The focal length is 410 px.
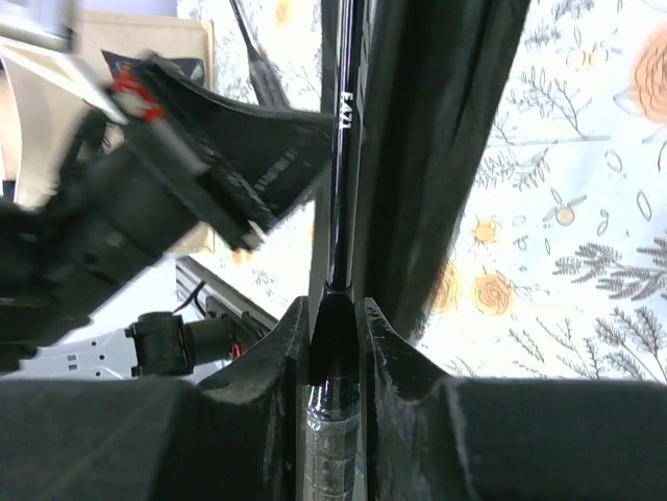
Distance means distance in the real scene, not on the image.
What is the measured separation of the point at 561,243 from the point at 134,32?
0.56 meters

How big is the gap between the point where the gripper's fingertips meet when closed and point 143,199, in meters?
0.11

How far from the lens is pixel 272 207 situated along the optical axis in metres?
0.22

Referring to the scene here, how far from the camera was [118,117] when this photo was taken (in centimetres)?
16.5

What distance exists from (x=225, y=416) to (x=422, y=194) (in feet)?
0.81

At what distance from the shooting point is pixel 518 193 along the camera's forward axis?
23.0cm

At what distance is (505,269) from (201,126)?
0.603ft

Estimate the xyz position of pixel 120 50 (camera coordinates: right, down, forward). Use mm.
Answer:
(-269, -253, 499)

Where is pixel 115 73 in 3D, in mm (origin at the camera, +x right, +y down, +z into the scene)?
(-265, -216, 481)

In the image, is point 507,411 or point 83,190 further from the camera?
point 83,190

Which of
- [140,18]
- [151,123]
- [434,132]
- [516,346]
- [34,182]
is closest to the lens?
[151,123]

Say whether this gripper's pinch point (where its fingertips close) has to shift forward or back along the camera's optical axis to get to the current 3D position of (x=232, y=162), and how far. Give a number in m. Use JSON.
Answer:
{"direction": "forward", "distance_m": 0.051}

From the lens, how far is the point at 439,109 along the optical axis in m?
0.26

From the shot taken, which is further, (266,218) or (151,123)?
(266,218)

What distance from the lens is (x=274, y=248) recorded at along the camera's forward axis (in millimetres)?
477

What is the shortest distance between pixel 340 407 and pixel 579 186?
16.5cm

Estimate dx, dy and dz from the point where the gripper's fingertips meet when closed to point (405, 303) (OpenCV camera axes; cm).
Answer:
(5.2, 1.6, 14.9)

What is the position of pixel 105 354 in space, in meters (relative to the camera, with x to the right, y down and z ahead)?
(-0.266, 0.114, 0.463)

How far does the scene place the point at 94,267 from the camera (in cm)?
19.1

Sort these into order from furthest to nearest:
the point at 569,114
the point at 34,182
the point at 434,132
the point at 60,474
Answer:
the point at 34,182 → the point at 434,132 → the point at 569,114 → the point at 60,474

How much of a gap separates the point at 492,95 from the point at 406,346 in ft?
0.63

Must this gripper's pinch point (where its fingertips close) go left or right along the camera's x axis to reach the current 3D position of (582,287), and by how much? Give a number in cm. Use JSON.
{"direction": "right", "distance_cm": 12.7}

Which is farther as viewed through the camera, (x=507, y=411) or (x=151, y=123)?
(x=151, y=123)

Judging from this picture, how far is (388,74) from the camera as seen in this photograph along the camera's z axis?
0.28m

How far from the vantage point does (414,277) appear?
28.7cm

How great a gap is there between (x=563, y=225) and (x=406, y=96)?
136mm

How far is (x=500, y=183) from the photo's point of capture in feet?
0.78
